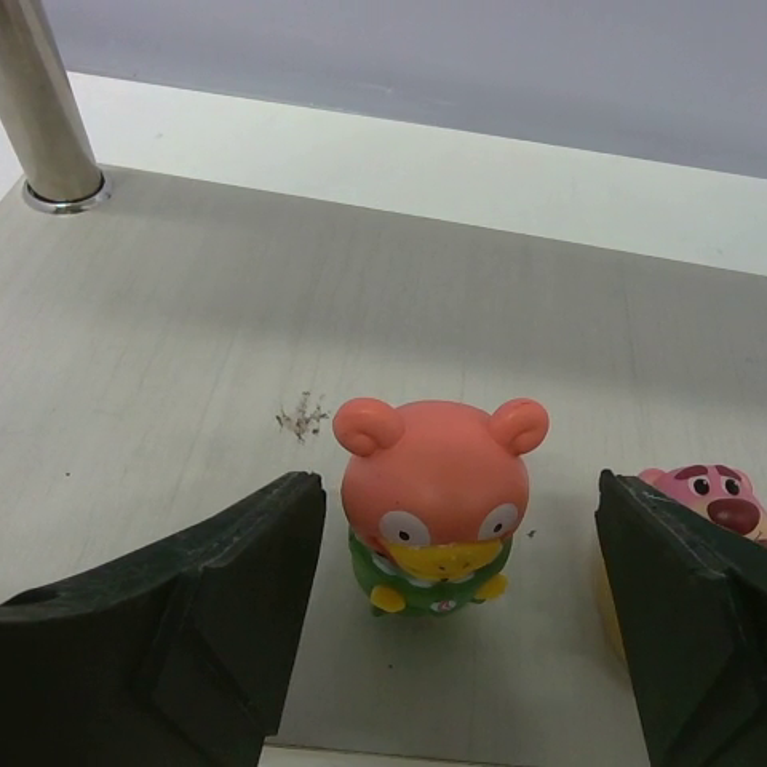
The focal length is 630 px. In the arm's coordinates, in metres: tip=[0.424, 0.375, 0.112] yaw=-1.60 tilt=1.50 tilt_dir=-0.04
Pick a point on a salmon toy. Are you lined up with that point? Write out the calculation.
Salmon toy: at (435, 504)
Spot straight below the gripper: (451, 460)
Offset right in the picture ≈ -0.004 m
Offset up in the picture ≈ -0.020 m
Picture right, in the arm's axes = (cos(yaw), sin(yaw)) = (cos(-1.60), sin(-1.60)) = (-0.029, -1.000)
Picture up, in the arm's axes = (-sin(yaw), cos(yaw)) = (1.000, -0.029)
Move = offset right × picture right + offset up × picture up = -0.004 × (-0.029, -1.000) + (-0.020) × (1.000, -0.029) = (-0.020, 0.005) m
Target = tip + move = (0.424, 0.375) + (-0.020, 0.005) = (0.404, 0.380) m
Distance to move = √((-0.020)² + 0.005²) = 0.021 m
Lined up (within 0.02 m)? 0.021 ≥ 0.02, so no
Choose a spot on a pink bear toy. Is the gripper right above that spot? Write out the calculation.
Pink bear toy: at (723, 499)
Spot straight below the gripper: (451, 460)
Offset right in the picture ≈ 0.070 m
Offset up in the picture ≈ -0.004 m
Picture right, in the arm's axes = (cos(yaw), sin(yaw)) = (cos(-1.60), sin(-1.60)) = (-0.029, -1.000)
Picture up, in the arm's axes = (-sin(yaw), cos(yaw)) = (1.000, -0.029)
Move = offset right × picture right + offset up × picture up = 0.070 × (-0.029, -1.000) + (-0.004) × (1.000, -0.029) = (-0.006, -0.070) m
Target = tip + move = (0.424, 0.375) + (-0.006, -0.070) = (0.418, 0.305) m
Distance to move = √((-0.006)² + (-0.070)²) = 0.070 m
Lined up (within 0.02 m)? 0.070 ≥ 0.02, so no
